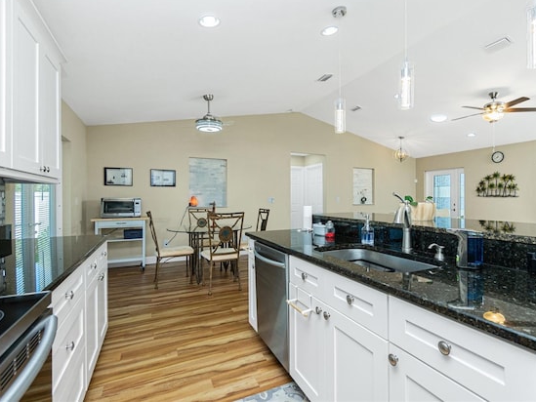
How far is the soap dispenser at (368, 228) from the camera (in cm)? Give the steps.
Endpoints: (367, 214), (367, 245)
Physical size ≈ 22.1 cm
Size in the image = 245 - 214 = 31 px
Focal length ≈ 300 px
Depth = focal length × physical size / size in the image = 300 × 22.1 / 31 = 213.9 cm
